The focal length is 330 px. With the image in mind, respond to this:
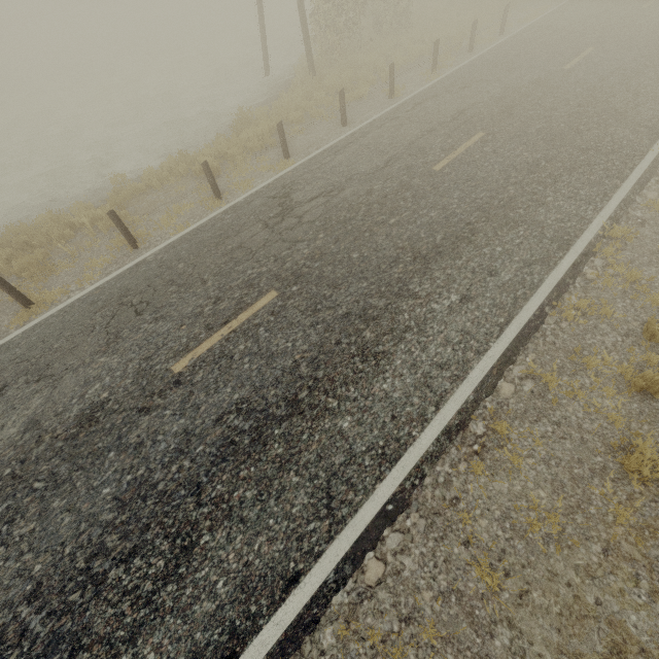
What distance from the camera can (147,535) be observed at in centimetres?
400

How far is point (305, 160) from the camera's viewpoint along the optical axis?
9.59 metres

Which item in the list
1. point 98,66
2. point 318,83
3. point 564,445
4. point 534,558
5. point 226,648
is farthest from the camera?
point 98,66

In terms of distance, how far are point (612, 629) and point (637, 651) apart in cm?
21

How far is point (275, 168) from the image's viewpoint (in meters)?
9.67

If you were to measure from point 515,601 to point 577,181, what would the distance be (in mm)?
7900

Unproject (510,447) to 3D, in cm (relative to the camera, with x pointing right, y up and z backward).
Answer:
(235, -153, -429)

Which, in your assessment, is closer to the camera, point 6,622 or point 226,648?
point 226,648

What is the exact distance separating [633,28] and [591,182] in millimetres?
10990

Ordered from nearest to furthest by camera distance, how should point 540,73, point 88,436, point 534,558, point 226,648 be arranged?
point 226,648 → point 534,558 → point 88,436 → point 540,73

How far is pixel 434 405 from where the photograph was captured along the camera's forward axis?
15.1 feet

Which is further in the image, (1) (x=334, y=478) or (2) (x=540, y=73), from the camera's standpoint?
(2) (x=540, y=73)

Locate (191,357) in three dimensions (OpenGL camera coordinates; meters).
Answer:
(-2.32, -0.48, -5.53)

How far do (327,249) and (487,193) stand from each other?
12.5ft

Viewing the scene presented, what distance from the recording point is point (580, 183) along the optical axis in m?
7.11

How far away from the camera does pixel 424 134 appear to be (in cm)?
933

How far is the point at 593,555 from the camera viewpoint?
3527 mm

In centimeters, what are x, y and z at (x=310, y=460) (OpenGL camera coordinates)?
(-25, -172, -431)

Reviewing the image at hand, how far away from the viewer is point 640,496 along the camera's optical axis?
3785mm

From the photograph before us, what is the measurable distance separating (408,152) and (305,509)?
8736 mm

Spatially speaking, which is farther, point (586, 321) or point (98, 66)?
point (98, 66)

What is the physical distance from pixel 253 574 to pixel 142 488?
185 cm

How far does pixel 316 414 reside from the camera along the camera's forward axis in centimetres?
468
